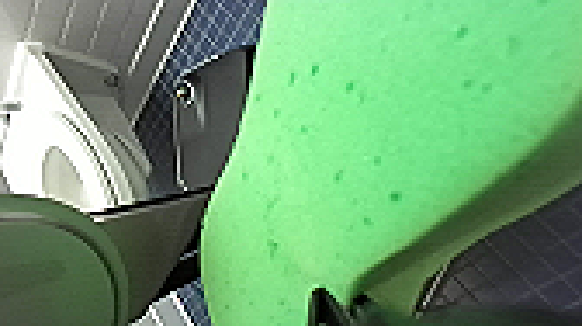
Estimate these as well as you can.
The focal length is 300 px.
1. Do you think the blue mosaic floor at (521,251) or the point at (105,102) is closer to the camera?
The blue mosaic floor at (521,251).
